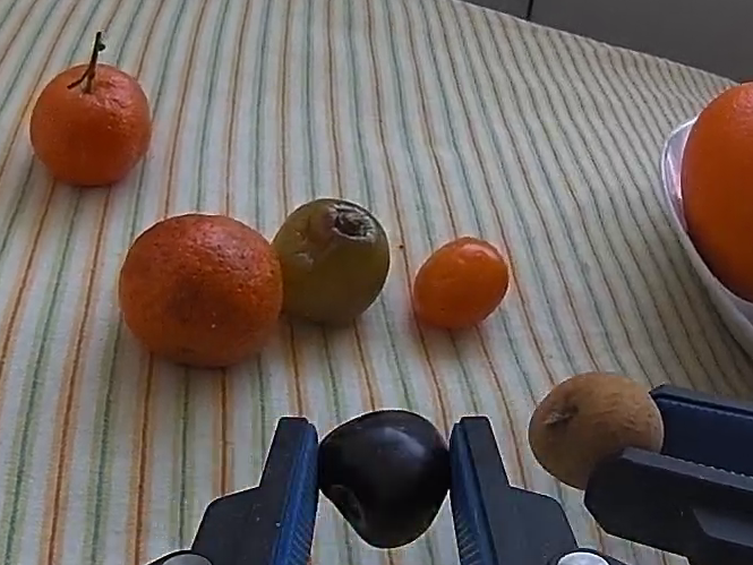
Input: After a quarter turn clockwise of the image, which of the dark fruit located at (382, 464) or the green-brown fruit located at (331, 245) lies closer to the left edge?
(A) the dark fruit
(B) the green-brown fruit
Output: A
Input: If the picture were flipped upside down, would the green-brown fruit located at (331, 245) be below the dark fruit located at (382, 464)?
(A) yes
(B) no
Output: A
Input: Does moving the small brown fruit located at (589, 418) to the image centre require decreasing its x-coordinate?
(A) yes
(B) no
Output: A
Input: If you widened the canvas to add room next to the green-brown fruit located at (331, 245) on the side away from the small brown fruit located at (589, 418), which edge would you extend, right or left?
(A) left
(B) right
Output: A
